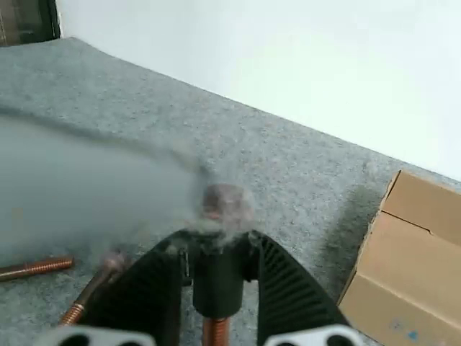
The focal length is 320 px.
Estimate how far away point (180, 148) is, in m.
0.391
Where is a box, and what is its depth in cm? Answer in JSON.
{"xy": [400, 298], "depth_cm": 19.7}
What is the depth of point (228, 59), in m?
0.500
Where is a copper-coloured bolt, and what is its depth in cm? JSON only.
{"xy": [114, 264], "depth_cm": 24.4}
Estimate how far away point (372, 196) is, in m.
0.367
